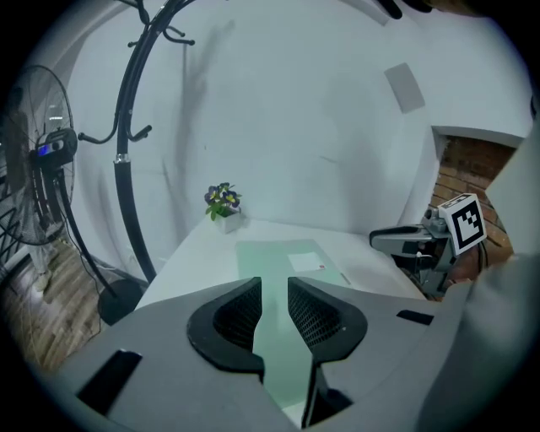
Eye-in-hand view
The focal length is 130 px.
(1) Give me the range from the camera to the folder at x=283, y=258. In cm, please. Number only.
Solution: 29.1
(2) How far does the camera sit from the spot at x=245, y=118? In cm, please. Number only.
Solution: 38.0
(3) how far away is the spot at x=332, y=219 from the camera in this shot
In cm, please. Number only.
Solution: 57.1
(4) I want to know how far the spot at x=360, y=216 is from the camera. In cm, please. Number only.
Solution: 58.1
(5) When you look at this picture and think about how far things are from the camera, which would you say is nearer, the spot at x=357, y=213 or the spot at x=262, y=146?
Solution: spot at x=262, y=146
(6) Say how far the folder at x=283, y=258 is from the spot at x=357, y=213. In cm, please. Number only.
Solution: 49.8
